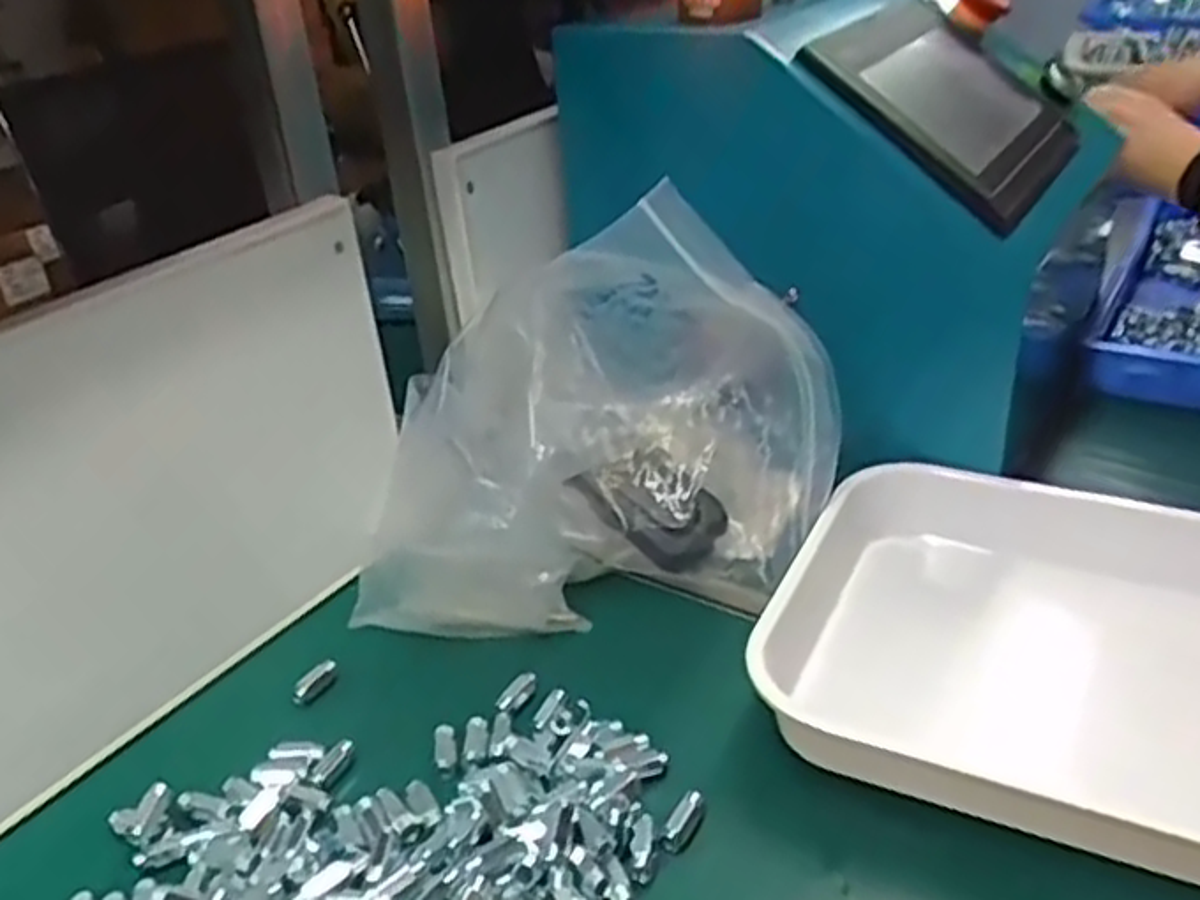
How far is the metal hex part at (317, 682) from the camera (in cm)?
56.1
